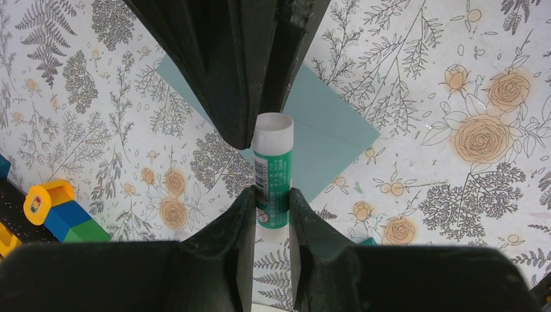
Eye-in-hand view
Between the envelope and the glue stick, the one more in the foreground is the glue stick.
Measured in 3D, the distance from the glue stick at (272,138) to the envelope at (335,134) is 6.0 in.
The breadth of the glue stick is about 0.7 in.
